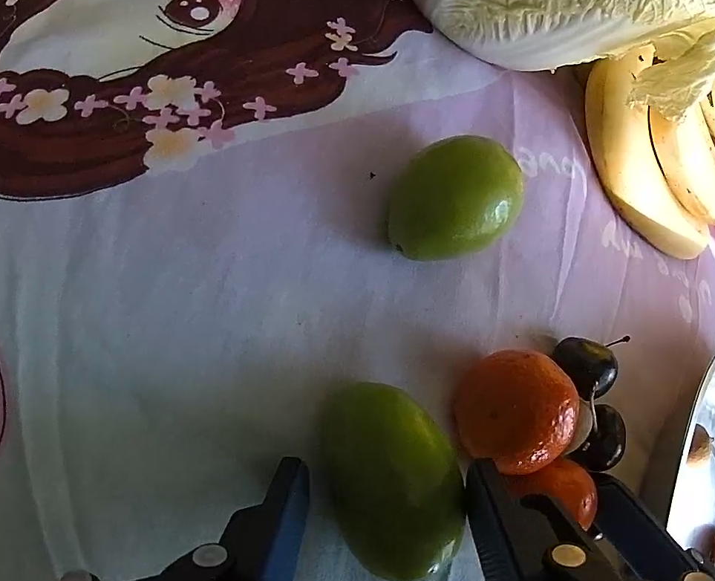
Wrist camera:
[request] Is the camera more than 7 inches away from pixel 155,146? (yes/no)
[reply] no
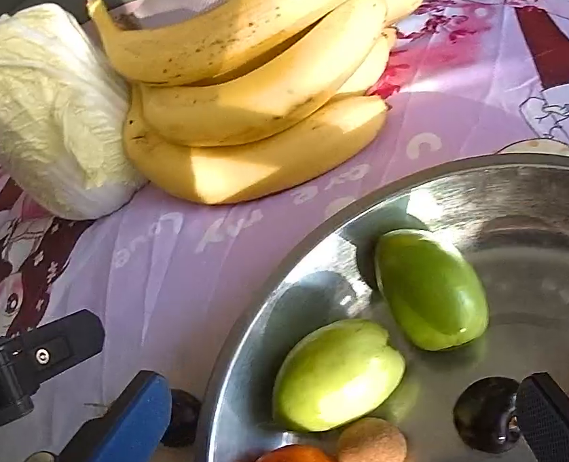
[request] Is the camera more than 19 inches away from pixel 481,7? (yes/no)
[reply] no
